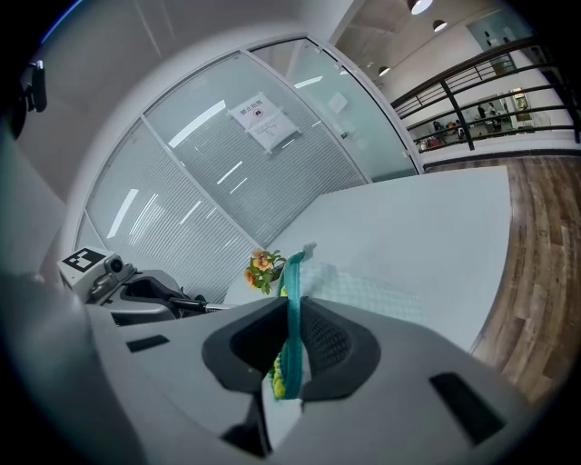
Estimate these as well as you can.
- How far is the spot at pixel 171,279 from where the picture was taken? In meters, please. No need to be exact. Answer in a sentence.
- I'd estimate 0.13 meters.
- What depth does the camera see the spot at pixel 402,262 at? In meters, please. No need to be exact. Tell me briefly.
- About 0.20 meters.
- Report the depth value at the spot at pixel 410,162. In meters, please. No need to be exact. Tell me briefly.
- Depth: 1.41 meters.
